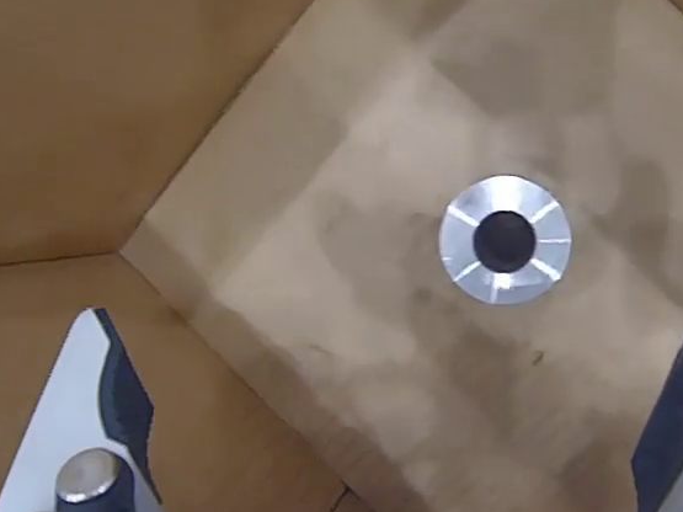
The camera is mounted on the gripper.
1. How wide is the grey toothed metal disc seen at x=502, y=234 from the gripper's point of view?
3.8 cm
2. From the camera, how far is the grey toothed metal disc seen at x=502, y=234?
17.3 cm
